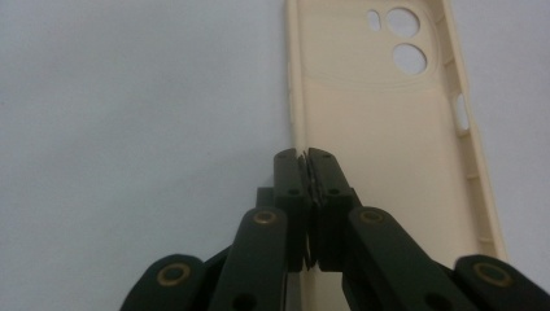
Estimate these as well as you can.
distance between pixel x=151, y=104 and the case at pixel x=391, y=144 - 3.8 in
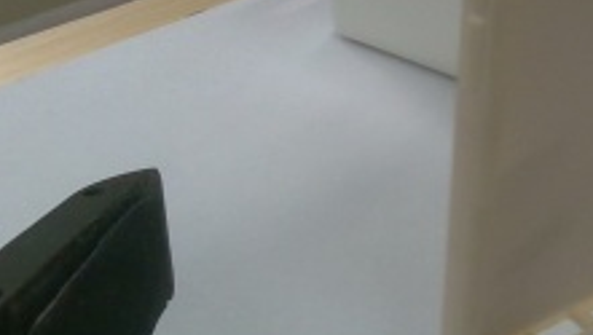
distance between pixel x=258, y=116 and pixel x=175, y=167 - 2.2 in
